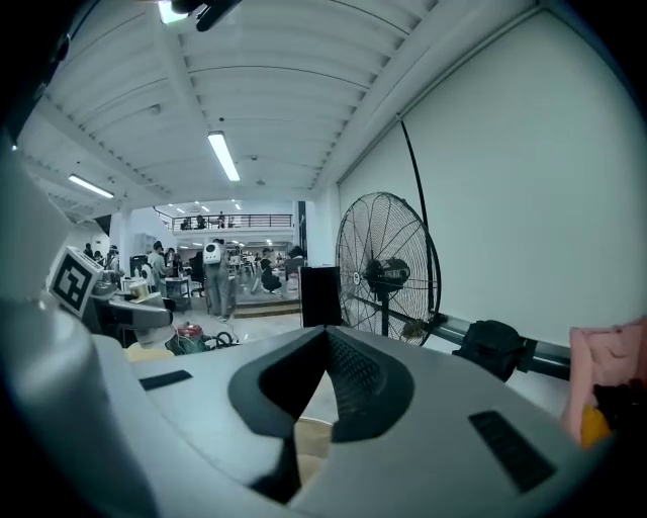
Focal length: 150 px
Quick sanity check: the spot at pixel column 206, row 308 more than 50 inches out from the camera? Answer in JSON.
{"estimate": true}
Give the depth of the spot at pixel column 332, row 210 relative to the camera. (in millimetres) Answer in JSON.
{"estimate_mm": 2945}
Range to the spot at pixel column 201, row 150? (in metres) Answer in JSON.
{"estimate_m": 1.814}
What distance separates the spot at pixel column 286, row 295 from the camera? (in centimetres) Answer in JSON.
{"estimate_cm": 374.2}
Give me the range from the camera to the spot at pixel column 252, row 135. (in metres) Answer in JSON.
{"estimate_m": 1.806}
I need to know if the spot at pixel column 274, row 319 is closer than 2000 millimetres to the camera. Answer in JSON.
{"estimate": false}
